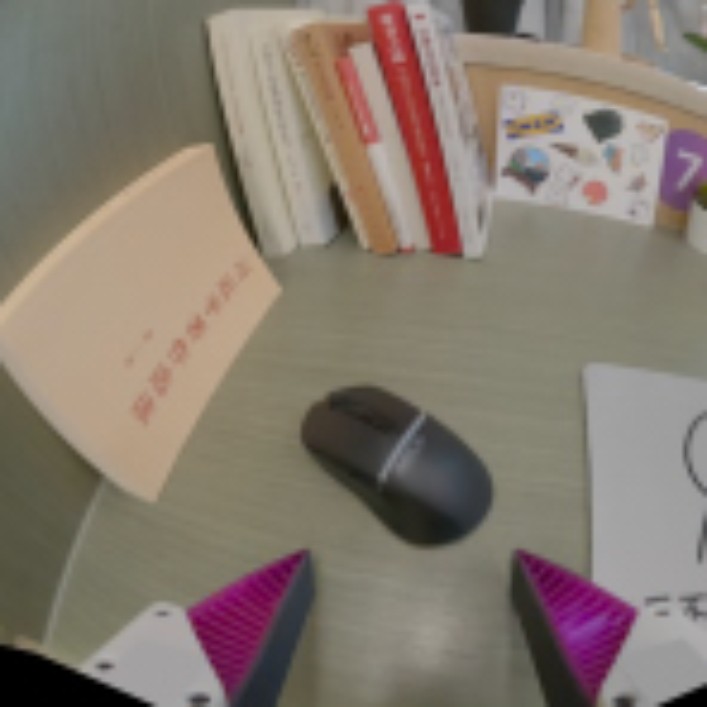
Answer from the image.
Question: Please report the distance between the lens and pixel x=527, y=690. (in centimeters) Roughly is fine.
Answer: Depth: 13 centimeters.

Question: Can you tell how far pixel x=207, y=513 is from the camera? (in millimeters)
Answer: Approximately 221 millimeters.

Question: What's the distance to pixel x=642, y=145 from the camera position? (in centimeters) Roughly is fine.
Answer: The depth is 36 centimeters.

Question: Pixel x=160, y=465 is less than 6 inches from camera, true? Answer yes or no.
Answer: No

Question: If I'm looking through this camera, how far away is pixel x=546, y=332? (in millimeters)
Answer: The depth is 290 millimeters.

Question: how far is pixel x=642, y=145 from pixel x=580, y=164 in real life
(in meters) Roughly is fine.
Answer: That's roughly 0.09 meters.

